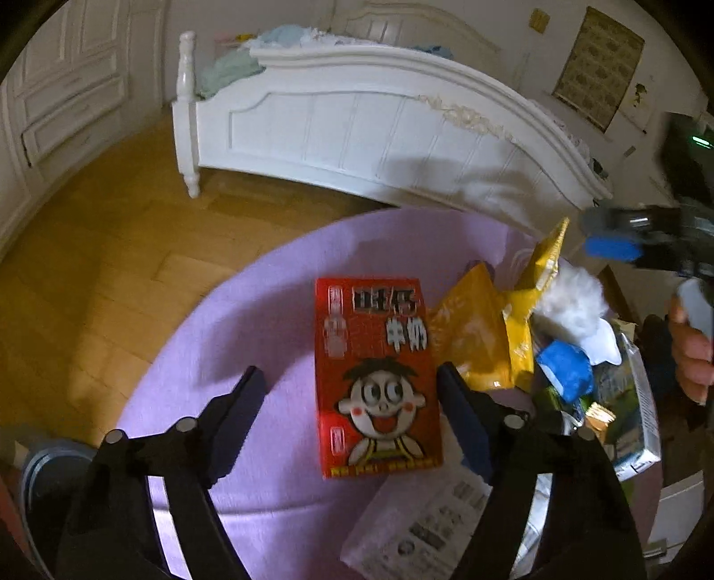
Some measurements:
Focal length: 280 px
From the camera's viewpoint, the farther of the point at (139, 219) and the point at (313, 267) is the point at (139, 219).
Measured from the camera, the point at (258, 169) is 35.9 inches away.
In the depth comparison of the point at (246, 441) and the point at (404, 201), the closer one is the point at (246, 441).
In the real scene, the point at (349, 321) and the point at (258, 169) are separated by 39.2 inches, point to point.
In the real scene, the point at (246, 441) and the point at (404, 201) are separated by 38.7 inches, point to point.
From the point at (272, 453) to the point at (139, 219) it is 46.6 inches.
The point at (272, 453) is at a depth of 4.1 inches.
